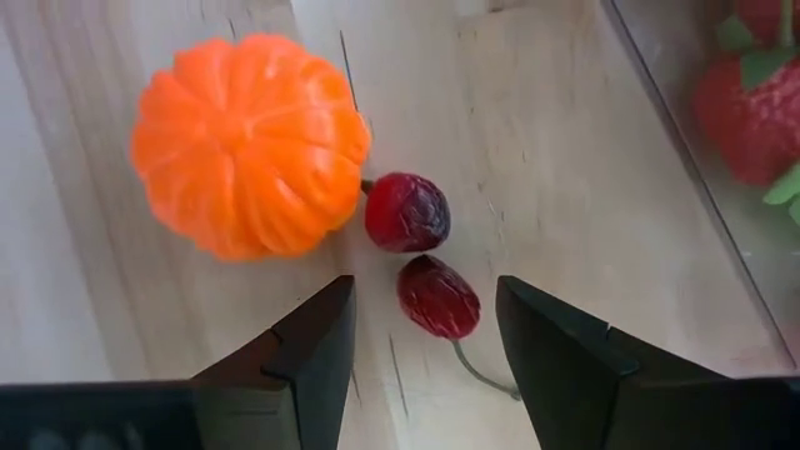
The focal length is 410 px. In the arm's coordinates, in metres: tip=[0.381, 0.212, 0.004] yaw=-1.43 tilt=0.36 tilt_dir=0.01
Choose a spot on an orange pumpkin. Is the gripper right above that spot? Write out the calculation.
Orange pumpkin: pixel (251, 144)
Going straight down, the gripper lands at: (437, 293)
Gap right in the image: about -0.041 m
Gap up in the image: about 0.034 m
Image right, in the arm's axes = (cos(yaw), sin(yaw)) = (cos(-1.43), sin(-1.43)) = (0.140, -0.990)
Image up, in the arm's axes = (-sin(yaw), cos(yaw)) = (0.990, 0.140)
Move = gap right * image right + gap up * image up = -0.041 * (0.140, -0.990) + 0.034 * (0.990, 0.140) = (0.028, 0.045) m
Goal = tip + move = (0.381, 0.212) + (0.028, 0.045) = (0.409, 0.257) m
Distance to move = sqrt(0.028^2 + 0.045^2) = 0.053 m
Lined up (within 0.02 m)? 0.053 >= 0.02, so no
